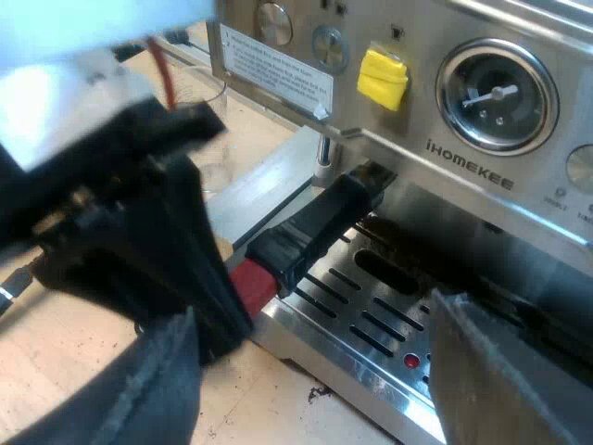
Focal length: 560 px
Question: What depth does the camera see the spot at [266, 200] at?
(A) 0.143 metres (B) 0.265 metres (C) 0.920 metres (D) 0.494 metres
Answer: D

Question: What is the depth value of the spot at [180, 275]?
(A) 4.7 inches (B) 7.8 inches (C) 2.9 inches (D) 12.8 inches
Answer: B

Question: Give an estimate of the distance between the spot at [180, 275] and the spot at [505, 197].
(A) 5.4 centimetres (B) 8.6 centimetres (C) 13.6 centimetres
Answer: C

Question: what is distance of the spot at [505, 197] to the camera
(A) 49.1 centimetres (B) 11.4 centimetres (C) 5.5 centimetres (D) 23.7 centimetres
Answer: D

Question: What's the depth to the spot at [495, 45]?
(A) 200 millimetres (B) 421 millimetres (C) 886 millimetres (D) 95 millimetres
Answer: A

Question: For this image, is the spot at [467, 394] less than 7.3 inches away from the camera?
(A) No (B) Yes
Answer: B

